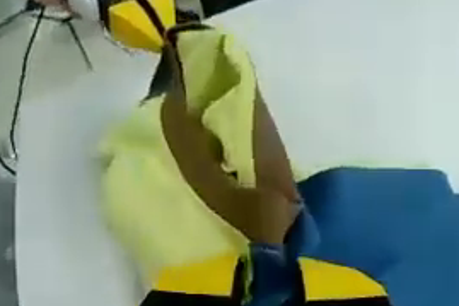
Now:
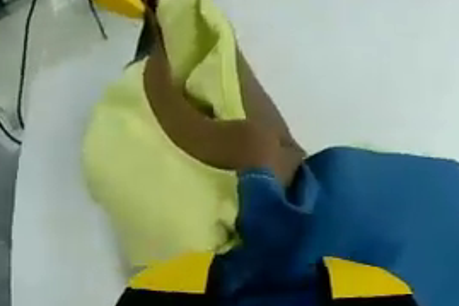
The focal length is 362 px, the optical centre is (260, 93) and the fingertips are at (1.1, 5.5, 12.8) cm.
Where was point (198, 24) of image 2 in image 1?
[219, 61]
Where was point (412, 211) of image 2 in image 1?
[400, 218]
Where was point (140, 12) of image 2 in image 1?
[159, 47]
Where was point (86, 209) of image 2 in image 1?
[95, 229]
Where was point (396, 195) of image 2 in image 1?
[386, 206]
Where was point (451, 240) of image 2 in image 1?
[439, 235]
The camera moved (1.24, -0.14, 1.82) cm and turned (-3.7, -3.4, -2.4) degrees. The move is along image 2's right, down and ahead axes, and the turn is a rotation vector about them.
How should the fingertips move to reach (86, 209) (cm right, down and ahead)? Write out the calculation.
In image 1: (95, 229)
Lens distortion: too large to triangulate
Depth ≈ 27.8 cm
Right of the camera ≈ -15.2 cm
Down from the camera ≈ 10.1 cm
Offset = (right, down, depth) − fingertips = (-15.2, 10.1, 27.8) − (1.1, 5.5, 12.8) = (-16.3, 4.6, 15.0) cm
Between the fingers? no
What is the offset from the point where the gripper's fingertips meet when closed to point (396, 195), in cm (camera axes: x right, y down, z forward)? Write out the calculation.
In image 1: (386, 206)
Lens distortion: too large to triangulate
Depth ≈ 15.1 cm
Right of the camera ≈ 6.1 cm
Down from the camera ≈ 4.6 cm
Offset = (right, down, depth) − fingertips = (6.1, 4.6, 15.1) − (1.1, 5.5, 12.8) = (5.0, -0.9, 2.3) cm
Between the fingers? no
